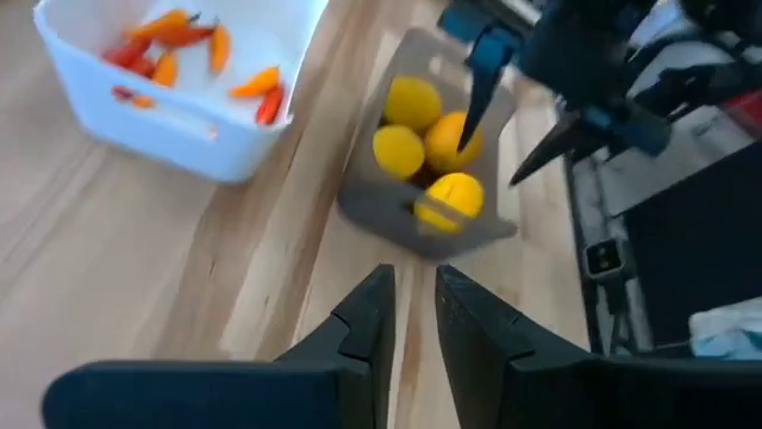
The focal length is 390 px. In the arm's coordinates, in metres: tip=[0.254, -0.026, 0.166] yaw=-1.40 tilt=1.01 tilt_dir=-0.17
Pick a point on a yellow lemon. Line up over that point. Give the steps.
Yellow lemon: pixel (398, 144)
Where the gripper would land: (264, 385)
Error right in the image ≈ 0.070 m
Error up in the image ≈ 0.193 m
Image right, in the arm's axes = (cos(yaw), sin(yaw)) = (cos(-1.40), sin(-1.40)) = (0.170, -0.985)
Image up, in the arm's axes = (-sin(yaw), cos(yaw)) = (0.985, 0.170)
Move = error right * image right + error up * image up = 0.070 * (0.170, -0.985) + 0.193 * (0.985, 0.170) = (0.202, -0.036) m
Goal = tip + move = (0.254, -0.026) + (0.202, -0.036) = (0.456, -0.062) m
Distance to move = sqrt(0.202^2 + (-0.036)^2) = 0.205 m
Lined up before moving (within 0.02 m)? 0.205 >= 0.02, so no
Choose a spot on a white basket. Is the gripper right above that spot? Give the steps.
White basket: pixel (199, 132)
Where the gripper would land: (264, 385)
Error right in the image ≈ -0.078 m
Error up in the image ≈ 0.131 m
Image right, in the arm's axes = (cos(yaw), sin(yaw)) = (cos(-1.40), sin(-1.40)) = (0.170, -0.985)
Image up, in the arm's axes = (-sin(yaw), cos(yaw)) = (0.985, 0.170)
Move = error right * image right + error up * image up = -0.078 * (0.170, -0.985) + 0.131 * (0.985, 0.170) = (0.116, 0.099) m
Goal = tip + move = (0.254, -0.026) + (0.116, 0.099) = (0.370, 0.073) m
Distance to move = sqrt(0.116^2 + 0.099^2) = 0.153 m
Lined up (within 0.02 m)? 0.153 >= 0.02, so no
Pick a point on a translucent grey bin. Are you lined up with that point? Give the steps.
Translucent grey bin: pixel (376, 197)
Where the gripper would land: (264, 385)
Error right in the image ≈ 0.054 m
Error up in the image ≈ 0.135 m
Image right, in the arm's axes = (cos(yaw), sin(yaw)) = (cos(-1.40), sin(-1.40)) = (0.170, -0.985)
Image up, in the arm's axes = (-sin(yaw), cos(yaw)) = (0.985, 0.170)
Move = error right * image right + error up * image up = 0.054 * (0.170, -0.985) + 0.135 * (0.985, 0.170) = (0.142, -0.030) m
Goal = tip + move = (0.254, -0.026) + (0.142, -0.030) = (0.396, -0.056) m
Distance to move = sqrt(0.142^2 + (-0.030)^2) = 0.145 m
Lined up (within 0.02 m)? 0.145 >= 0.02, so no
